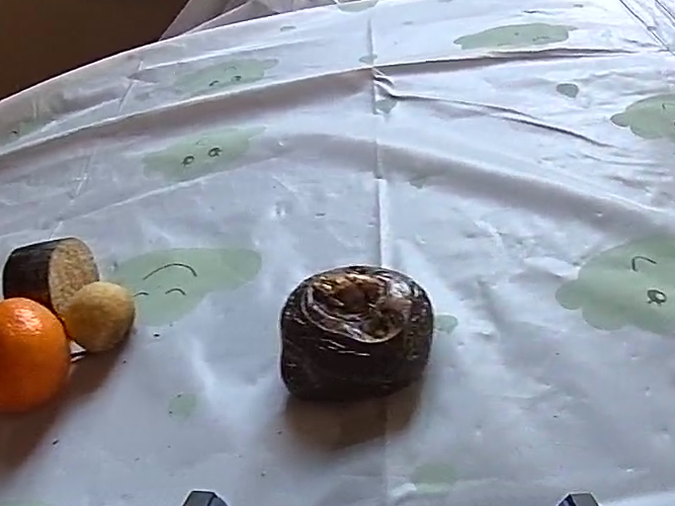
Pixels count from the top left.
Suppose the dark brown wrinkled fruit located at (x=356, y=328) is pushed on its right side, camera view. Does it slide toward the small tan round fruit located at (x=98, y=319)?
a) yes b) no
a
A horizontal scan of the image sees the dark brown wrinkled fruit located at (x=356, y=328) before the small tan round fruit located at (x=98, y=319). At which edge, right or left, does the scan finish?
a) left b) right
a
